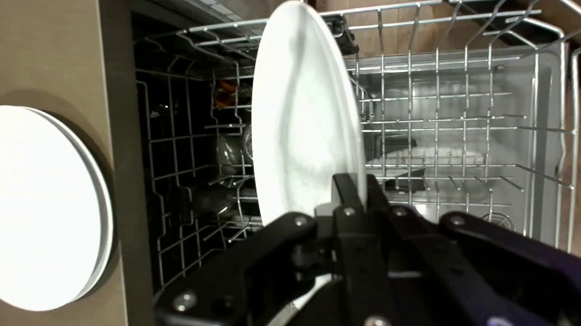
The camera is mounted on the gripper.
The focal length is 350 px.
**How far back from the lens is the dishwasher rack @ x=575, y=132 in cm? Digits only.**
36.8

**Pixel x=305, y=318 and pixel x=198, y=205: how much farther off is the second one in cm? Digits only.**
50.3

**Between pixel x=368, y=295 and pixel x=141, y=200, which is at greater depth?**
pixel x=141, y=200

**what depth is pixel x=258, y=255 at
In cm, please. Digits only.**
10.2

**How far do you reckon pixel x=39, y=185 is from pixel x=198, y=205 in cm? Digits only.**
27.0

